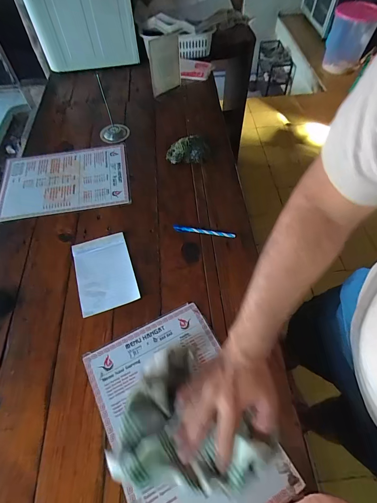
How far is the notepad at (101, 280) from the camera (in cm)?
55.5
